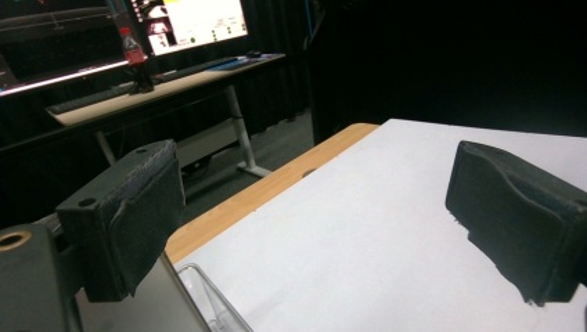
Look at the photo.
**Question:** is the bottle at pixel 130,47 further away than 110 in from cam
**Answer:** No.

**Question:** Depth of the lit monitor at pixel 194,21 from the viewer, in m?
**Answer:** 1.59 m.

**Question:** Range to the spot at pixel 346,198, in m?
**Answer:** 0.44 m.

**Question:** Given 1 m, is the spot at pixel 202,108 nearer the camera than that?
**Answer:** No.

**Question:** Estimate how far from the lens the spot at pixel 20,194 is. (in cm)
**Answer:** 155 cm.

